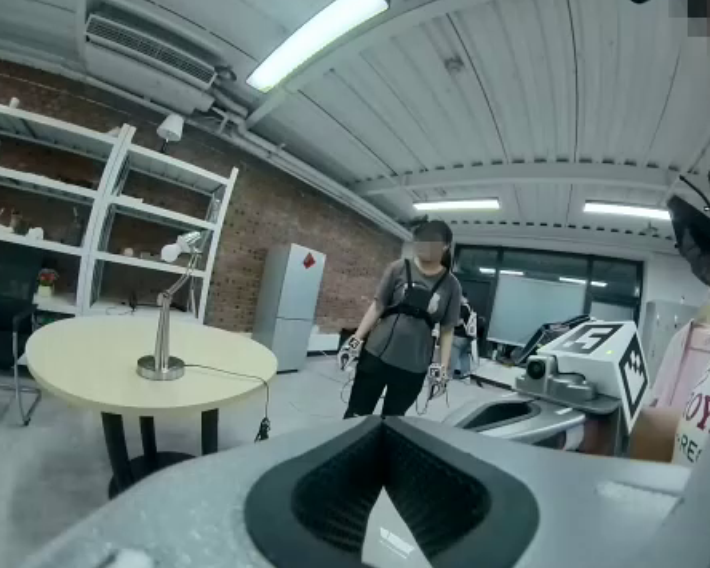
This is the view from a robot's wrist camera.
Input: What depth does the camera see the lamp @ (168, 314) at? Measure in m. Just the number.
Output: 0.59
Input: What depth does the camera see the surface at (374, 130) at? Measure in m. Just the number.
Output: 2.22
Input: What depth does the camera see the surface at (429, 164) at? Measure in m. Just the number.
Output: 2.56
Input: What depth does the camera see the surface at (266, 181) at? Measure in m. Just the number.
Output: 2.70
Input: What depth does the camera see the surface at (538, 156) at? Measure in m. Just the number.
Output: 1.79
